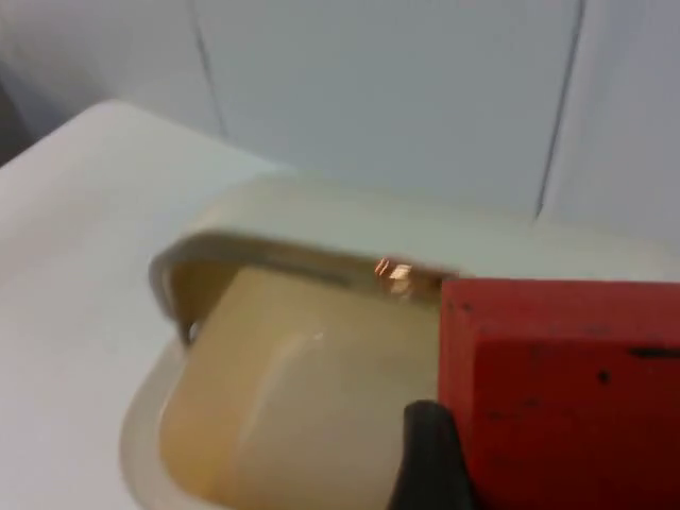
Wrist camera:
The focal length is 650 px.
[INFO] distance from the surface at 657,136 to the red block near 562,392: 0.46m
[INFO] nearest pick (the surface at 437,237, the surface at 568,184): The surface at 568,184
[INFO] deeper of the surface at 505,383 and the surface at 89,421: The surface at 89,421
